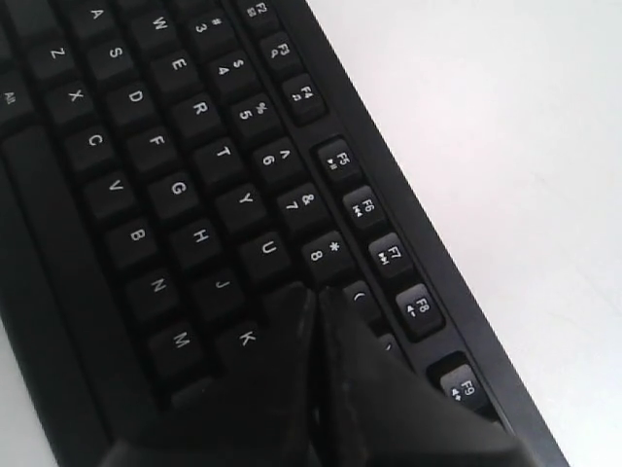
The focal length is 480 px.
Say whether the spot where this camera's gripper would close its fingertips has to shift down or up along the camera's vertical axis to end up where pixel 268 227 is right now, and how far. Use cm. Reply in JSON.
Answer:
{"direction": "up", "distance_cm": 2.9}

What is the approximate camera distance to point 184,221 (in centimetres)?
16.5

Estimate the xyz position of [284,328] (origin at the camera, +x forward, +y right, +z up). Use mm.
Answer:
(93, -5, -22)

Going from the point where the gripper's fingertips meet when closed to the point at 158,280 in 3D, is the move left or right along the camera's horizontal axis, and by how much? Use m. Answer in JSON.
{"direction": "left", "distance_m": 0.052}

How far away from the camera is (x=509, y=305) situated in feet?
0.601

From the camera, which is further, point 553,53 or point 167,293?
point 553,53

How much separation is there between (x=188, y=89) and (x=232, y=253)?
0.207 ft

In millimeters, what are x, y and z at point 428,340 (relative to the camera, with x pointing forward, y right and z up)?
(157, 38, -41)

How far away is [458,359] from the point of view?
0.155m

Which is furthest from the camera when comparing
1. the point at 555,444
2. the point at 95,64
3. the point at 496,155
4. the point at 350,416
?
the point at 496,155

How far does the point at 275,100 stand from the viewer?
177mm

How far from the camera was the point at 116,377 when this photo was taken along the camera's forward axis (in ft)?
0.499

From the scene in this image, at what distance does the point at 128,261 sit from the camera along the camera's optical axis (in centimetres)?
16.0

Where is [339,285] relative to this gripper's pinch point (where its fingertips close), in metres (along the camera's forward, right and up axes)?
(0.040, 0.008, 0.010)

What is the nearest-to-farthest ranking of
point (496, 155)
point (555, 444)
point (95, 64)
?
point (555, 444)
point (95, 64)
point (496, 155)

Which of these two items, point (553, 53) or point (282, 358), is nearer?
point (282, 358)

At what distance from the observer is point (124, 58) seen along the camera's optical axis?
6.94 inches

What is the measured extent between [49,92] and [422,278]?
0.481 ft

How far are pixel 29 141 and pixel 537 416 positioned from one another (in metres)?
0.193

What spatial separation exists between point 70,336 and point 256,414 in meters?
0.119

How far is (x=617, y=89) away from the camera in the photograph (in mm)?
206

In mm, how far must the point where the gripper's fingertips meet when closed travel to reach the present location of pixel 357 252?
50

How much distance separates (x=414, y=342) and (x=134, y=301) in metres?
0.092

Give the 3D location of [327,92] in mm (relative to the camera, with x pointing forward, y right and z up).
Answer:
(178, 6, 45)

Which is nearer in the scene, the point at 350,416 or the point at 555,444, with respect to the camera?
the point at 350,416

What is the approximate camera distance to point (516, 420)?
0.496ft

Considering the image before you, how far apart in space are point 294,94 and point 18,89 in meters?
0.099
